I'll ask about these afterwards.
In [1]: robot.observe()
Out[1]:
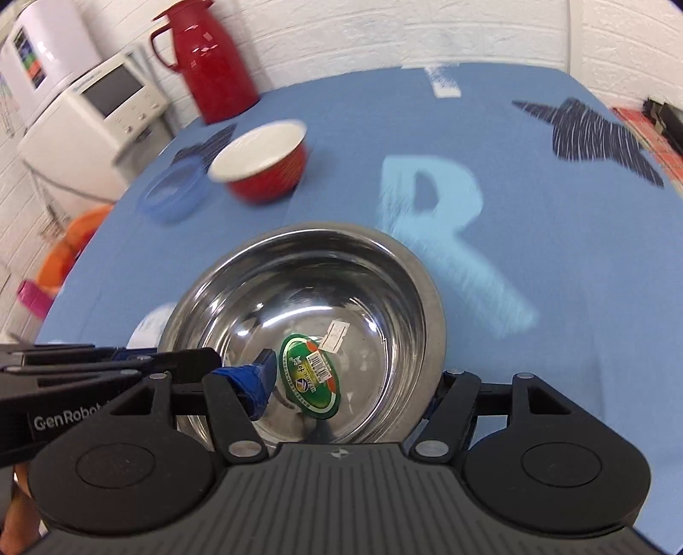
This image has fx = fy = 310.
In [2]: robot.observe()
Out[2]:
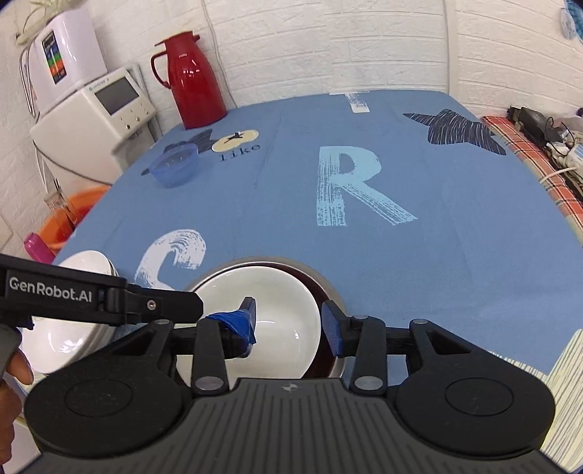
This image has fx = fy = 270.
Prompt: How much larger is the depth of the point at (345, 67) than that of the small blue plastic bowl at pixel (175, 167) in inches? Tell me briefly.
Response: Something like 8.9 in.

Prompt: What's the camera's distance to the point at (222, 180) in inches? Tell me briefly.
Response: The point at (222, 180) sits about 17.3 in away.

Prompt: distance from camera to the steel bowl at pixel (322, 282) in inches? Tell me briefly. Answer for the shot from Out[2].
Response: About 7.9 in.

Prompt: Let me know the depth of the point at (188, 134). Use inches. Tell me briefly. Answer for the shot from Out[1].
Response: Somewhere near 23.8 in.

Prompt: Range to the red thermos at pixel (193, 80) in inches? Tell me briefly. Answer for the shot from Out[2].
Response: I'd estimate 24.8 in.

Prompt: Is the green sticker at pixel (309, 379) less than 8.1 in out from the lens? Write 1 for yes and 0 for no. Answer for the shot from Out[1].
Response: 1

